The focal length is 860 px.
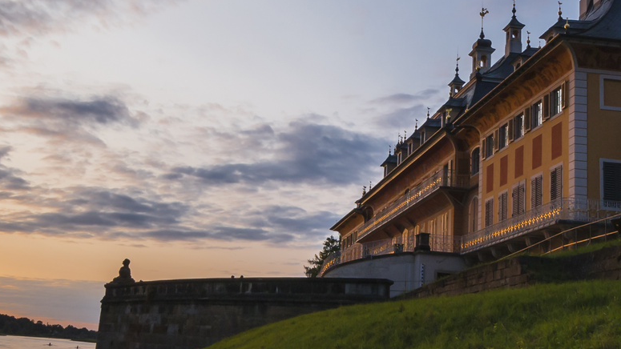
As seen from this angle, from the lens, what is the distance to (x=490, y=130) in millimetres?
40415

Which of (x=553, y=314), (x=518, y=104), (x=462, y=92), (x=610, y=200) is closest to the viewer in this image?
(x=553, y=314)

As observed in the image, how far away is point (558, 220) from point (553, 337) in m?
17.9

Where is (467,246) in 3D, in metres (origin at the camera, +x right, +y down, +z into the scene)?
(7.00, 3.15, 39.03)

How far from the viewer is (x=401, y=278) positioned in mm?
37797

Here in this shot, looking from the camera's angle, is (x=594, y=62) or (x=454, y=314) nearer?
(x=454, y=314)

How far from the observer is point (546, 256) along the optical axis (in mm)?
22134

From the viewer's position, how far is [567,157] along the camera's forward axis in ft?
101

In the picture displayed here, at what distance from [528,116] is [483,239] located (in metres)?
5.88

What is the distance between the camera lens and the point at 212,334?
1408 inches

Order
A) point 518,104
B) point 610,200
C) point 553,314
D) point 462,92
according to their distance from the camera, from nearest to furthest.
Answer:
point 553,314 → point 610,200 → point 518,104 → point 462,92

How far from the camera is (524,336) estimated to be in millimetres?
13785

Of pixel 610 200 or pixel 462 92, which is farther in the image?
pixel 462 92

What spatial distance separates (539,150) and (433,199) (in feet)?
48.5

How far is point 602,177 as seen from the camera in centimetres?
3022

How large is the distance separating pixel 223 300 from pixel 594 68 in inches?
675

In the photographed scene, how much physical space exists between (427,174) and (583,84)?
21.7 m

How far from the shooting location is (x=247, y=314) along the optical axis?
115 ft

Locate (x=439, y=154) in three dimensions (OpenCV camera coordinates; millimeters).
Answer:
(7319, -1227, 49092)

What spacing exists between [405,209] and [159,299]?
18.5 meters

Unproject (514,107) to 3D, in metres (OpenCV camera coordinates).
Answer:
(8.86, -2.95, 37.46)

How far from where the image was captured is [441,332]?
16.1m

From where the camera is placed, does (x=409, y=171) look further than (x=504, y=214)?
Yes
